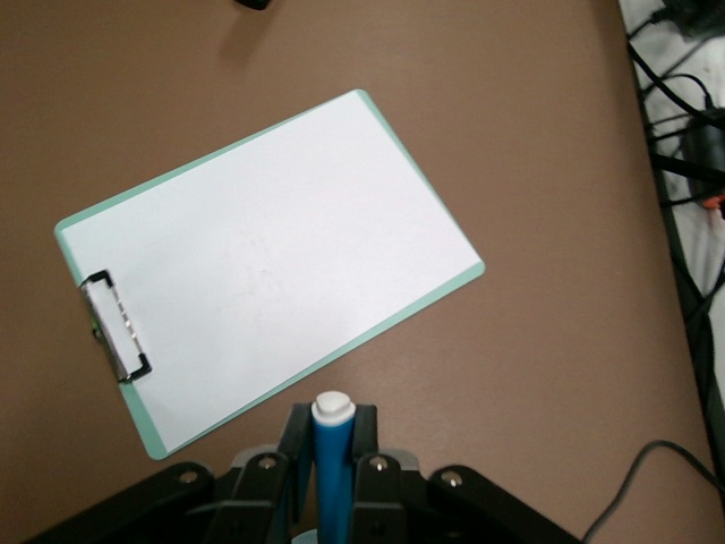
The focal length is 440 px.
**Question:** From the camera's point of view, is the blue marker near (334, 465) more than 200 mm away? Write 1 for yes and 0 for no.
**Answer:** 0

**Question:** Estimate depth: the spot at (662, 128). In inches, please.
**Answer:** 17.6 in

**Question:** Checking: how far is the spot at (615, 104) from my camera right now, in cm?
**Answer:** 45.7 cm

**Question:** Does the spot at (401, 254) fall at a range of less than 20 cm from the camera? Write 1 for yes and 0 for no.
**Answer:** 0

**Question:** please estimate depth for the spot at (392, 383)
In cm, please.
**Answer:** 35.3 cm

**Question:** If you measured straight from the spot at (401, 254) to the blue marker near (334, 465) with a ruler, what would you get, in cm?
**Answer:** 25.4 cm

